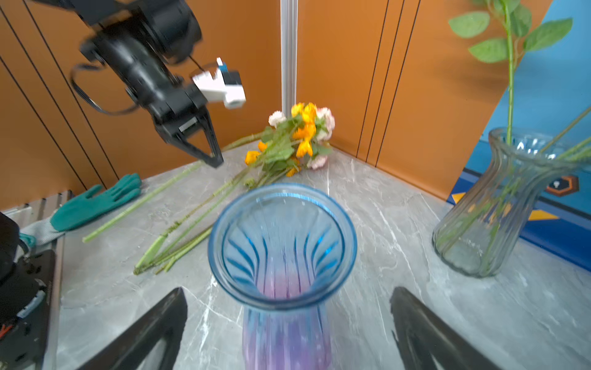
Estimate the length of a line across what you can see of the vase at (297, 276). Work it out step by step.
Actual size ≈ 7.7 cm
Opposite edges: (215, 276), (347, 276)
Apparent size = 347 - 215 = 132 px
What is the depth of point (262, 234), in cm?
18.2
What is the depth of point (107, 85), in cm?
50.6
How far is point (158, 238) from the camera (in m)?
0.41
